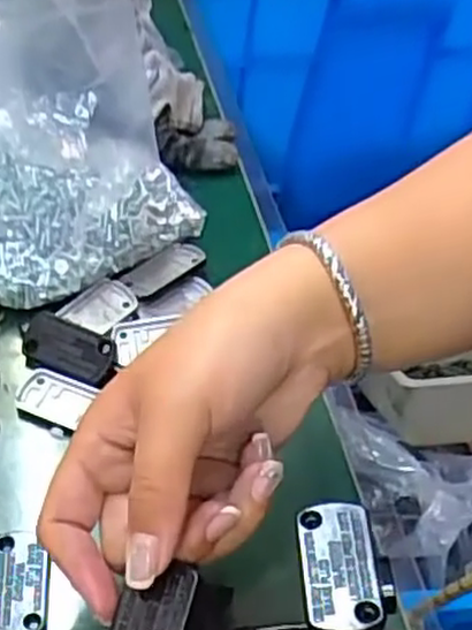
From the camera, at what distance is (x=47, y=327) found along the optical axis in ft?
1.399

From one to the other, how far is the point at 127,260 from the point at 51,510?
0.664ft

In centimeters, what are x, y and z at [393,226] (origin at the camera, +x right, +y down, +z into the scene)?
(5.8, -3.1, 33.2)

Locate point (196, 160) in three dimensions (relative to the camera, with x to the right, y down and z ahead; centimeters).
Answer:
(-2.7, -9.3, 52.7)

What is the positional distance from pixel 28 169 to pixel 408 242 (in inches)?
9.00

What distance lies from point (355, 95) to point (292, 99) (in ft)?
0.183

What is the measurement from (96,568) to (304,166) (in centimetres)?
64.8

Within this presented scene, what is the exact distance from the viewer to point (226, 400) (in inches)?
10.86

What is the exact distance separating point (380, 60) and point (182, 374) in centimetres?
56.9

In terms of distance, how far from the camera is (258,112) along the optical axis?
809 millimetres

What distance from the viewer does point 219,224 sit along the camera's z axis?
0.505 meters

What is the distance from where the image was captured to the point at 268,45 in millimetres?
748

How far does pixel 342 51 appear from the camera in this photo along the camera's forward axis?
76.5 cm

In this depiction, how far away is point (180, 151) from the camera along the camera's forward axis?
0.523 m

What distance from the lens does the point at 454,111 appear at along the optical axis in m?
0.859

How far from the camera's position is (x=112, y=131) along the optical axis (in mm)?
465

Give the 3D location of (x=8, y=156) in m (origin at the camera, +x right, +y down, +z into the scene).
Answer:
(-0.127, -0.087, 0.454)
